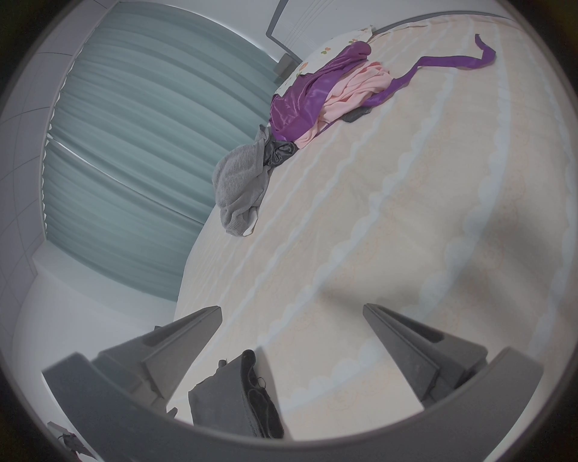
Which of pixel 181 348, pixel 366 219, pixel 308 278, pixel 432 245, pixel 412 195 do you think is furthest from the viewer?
pixel 308 278

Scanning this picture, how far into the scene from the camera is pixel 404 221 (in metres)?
0.103

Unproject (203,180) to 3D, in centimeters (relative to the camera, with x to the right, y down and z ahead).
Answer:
(-81.3, -48.2, 134.0)

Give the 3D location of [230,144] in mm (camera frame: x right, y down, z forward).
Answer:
(-526, -787, 1258)

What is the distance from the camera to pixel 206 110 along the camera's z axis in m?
1.020

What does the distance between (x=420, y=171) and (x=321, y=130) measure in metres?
0.231

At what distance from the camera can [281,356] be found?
135mm

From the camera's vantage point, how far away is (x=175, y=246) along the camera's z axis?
5.209 ft

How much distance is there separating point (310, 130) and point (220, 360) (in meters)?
0.451

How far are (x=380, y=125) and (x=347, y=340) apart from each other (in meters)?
0.237

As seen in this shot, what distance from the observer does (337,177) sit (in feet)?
0.601

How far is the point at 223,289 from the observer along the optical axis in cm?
31.8

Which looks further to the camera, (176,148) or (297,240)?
(176,148)

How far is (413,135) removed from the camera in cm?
11.7

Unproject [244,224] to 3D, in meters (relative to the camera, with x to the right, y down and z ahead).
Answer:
(-0.093, -0.014, 0.319)

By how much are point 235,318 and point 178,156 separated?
151.9 centimetres

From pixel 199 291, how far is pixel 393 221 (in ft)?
1.951

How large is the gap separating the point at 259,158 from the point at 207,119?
1221 millimetres

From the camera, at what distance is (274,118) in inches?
11.84

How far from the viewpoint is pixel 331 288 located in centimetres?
13.0

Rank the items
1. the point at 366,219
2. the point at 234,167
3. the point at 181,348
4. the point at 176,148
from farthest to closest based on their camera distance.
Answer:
the point at 176,148 > the point at 234,167 > the point at 366,219 > the point at 181,348

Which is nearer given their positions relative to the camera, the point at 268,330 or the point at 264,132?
the point at 268,330
